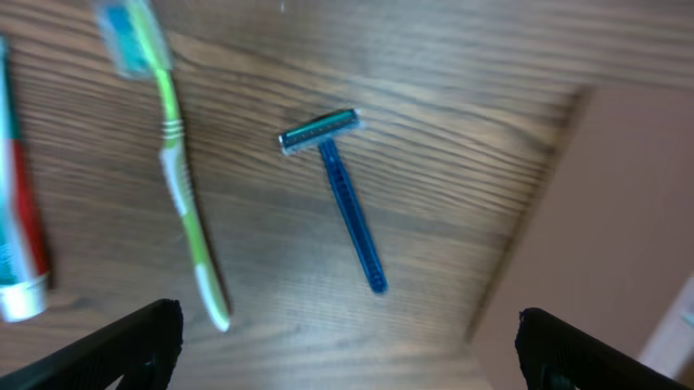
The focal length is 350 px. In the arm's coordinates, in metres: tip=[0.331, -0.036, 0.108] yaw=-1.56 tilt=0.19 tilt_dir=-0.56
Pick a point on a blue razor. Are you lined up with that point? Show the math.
Blue razor: pixel (317, 133)
Going straight down, the gripper lands at: (326, 194)
Offset right in the image ≈ -0.006 m
Offset up in the image ≈ 0.037 m
Image right, in the arm's axes = (cos(yaw), sin(yaw)) = (cos(-1.56), sin(-1.56)) = (0.011, -1.000)
Image up, in the arm's axes = (-sin(yaw), cos(yaw)) = (1.000, 0.011)
Move = offset right × image right + offset up × image up = -0.006 × (0.011, -1.000) + 0.037 × (1.000, 0.011) = (0.037, 0.006) m
New position = tip + move = (0.331, -0.036) + (0.037, 0.006) = (0.368, -0.030) m
Distance to move = √(0.037² + 0.006²) = 0.037 m
Lined up (within 0.02 m)? 0.037 ≥ 0.02, so no
